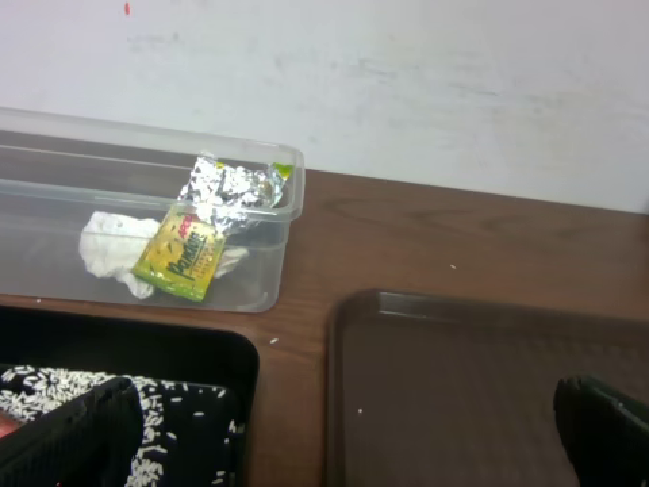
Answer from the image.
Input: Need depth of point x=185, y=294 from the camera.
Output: 33.3 cm
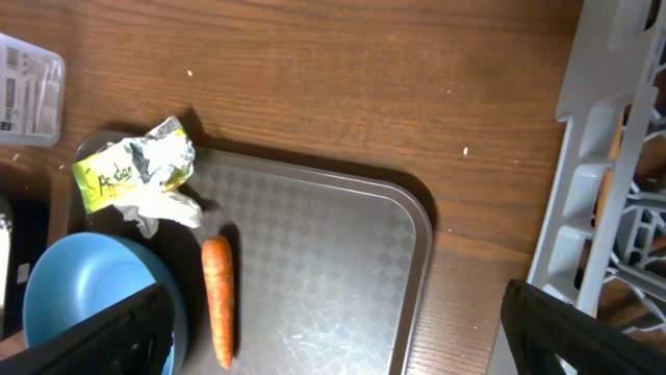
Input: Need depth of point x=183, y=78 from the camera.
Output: 36.3 cm
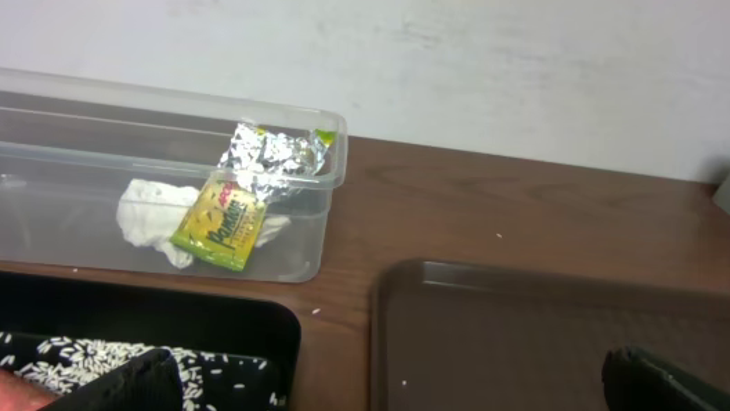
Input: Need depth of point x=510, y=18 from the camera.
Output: 53.9 cm
